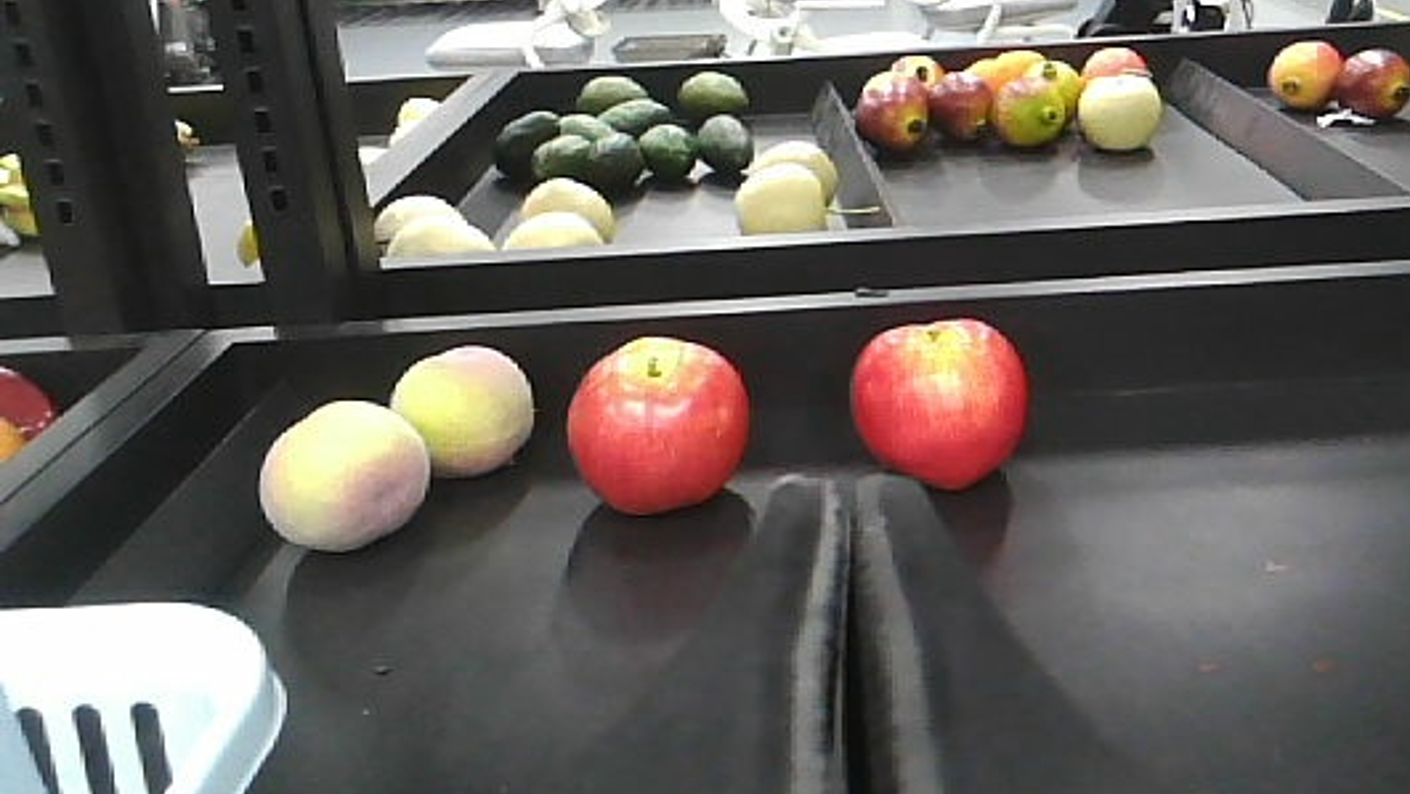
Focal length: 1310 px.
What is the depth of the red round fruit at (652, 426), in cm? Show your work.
Real size: about 9.5 cm
Endpoints: (566, 426), (747, 426)
Size in the image = 747 - 566 = 181 px
Depth = focal length * real size / size in the image = 1310 * 9.5 / 181 = 68.8 cm
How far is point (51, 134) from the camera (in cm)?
80.4
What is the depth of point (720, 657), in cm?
8.5
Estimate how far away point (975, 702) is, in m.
0.080
